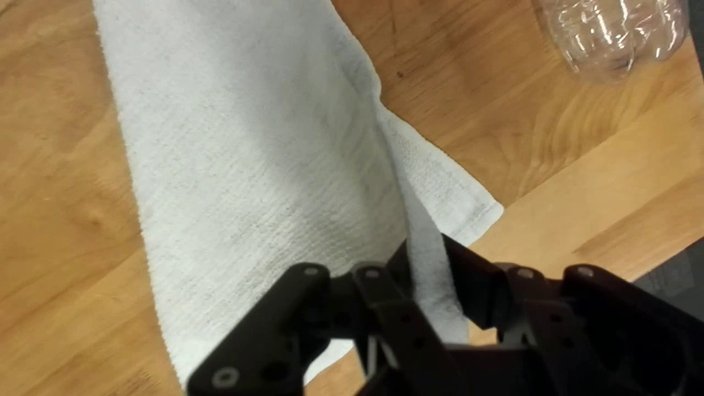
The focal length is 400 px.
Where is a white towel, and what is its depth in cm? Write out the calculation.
Pixel: (287, 176)
Edge pixels: (134, 192), (434, 147)
Size in the image = √((434 − 134)² + (192 − 147)²) = 303 px
Actual size ≈ 21.2 cm
Distance = focal length × actual size / size in the image = 400 × 21.2 / 303 = 28.0 cm
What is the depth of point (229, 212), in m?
0.291
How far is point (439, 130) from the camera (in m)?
0.292
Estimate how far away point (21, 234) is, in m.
0.275
